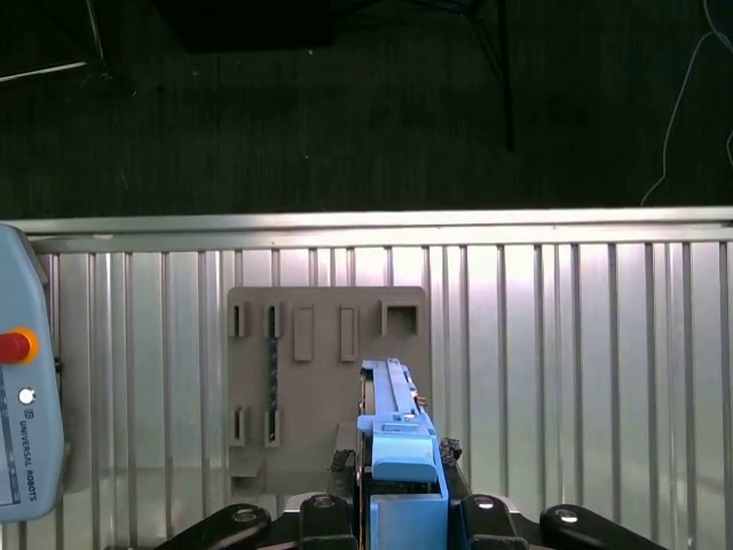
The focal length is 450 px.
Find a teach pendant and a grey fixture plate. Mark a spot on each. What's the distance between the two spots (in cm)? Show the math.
Teach pendant: at (17, 424), depth ≈ 44.1 cm
Grey fixture plate: at (309, 368), depth ≈ 46.7 cm
Gap across the image ≈ 29.0 cm
Depth gap = 46.7 - 44.1 = 2.6 cm
Distance = √(gap across the image² + depth gap²) = √(29.0² + 2.6²) = 29.1 cm
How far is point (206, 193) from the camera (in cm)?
129.6
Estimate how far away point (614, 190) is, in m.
1.290
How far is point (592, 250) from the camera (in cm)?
47.8
